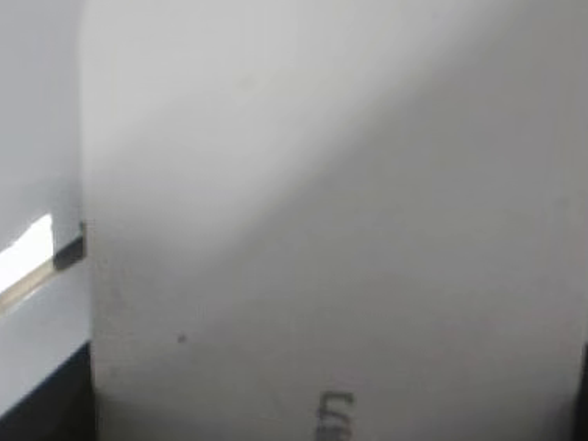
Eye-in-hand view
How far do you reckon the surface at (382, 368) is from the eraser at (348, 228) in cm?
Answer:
approx. 1.8cm
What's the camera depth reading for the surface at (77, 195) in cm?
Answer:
approx. 14.8cm
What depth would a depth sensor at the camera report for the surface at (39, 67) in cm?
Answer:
approx. 14.1cm
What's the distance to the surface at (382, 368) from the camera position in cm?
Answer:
approx. 9.1cm
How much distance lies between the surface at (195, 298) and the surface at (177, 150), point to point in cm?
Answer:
approx. 1.7cm
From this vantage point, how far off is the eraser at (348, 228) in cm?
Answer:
approx. 8.7cm
